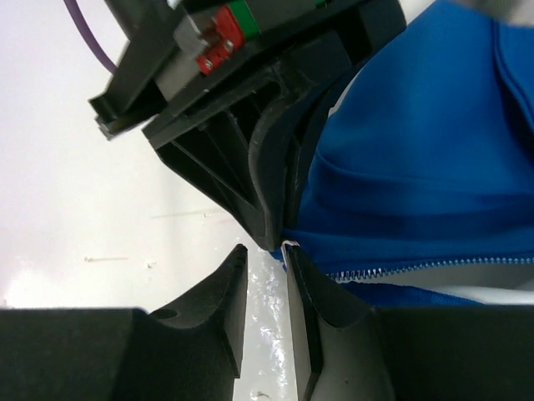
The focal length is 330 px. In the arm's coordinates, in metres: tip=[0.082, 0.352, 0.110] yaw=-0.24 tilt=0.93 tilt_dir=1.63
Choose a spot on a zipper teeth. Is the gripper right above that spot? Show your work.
Zipper teeth: pixel (359, 273)
Going straight down, the gripper lands at: (324, 236)
Error right in the picture ~ 0.038 m
Error up in the picture ~ -0.010 m
Picture right, in the arm's axes = (cos(yaw), sin(yaw)) = (cos(-0.24), sin(-0.24)) = (0.971, -0.238)
Picture up, in the arm's axes = (-sin(yaw), cos(yaw)) = (0.238, 0.971)
Move = error right * picture right + error up * picture up = 0.038 * (0.971, -0.238) + (-0.010) * (0.238, 0.971) = (0.035, -0.019) m
New position = tip + move = (0.082, 0.352) + (0.035, -0.019) = (0.117, 0.333) m
Length of the move = sqrt(0.035**2 + (-0.019)**2) = 0.040 m
Lined up (within 0.02 m)? 0.040 >= 0.02, so no
